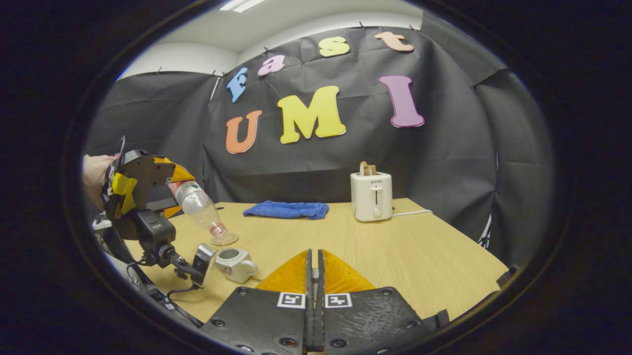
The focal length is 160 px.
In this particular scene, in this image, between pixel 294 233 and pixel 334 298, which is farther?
pixel 294 233

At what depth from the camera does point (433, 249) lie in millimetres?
242

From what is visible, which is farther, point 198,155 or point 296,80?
point 198,155

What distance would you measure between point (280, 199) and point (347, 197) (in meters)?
0.37

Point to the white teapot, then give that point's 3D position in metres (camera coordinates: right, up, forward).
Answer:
(236,264), at (-0.129, -0.146, 0.192)

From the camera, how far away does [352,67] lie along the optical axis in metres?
0.62

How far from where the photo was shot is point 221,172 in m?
0.98

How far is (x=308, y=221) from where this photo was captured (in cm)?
54.8

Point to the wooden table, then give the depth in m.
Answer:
(410, 246), 0.285 m

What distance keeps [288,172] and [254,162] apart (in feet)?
0.82

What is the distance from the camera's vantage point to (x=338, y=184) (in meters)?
0.74

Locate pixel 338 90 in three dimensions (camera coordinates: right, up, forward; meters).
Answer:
(0.104, 0.525, 0.671)

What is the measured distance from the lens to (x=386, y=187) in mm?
453

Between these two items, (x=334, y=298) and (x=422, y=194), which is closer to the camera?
(x=334, y=298)

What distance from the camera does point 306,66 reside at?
73.3 cm

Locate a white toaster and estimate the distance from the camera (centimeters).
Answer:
(371, 196), 46.3 centimeters

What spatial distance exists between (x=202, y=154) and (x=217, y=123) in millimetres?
316

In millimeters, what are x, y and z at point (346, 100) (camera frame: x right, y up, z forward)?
(138, 447, 661)

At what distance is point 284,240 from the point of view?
15.88 inches

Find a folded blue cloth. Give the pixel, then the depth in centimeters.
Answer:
(286, 209), 65.5 centimeters

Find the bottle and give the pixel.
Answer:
[200, 209]

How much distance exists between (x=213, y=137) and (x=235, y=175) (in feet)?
1.54
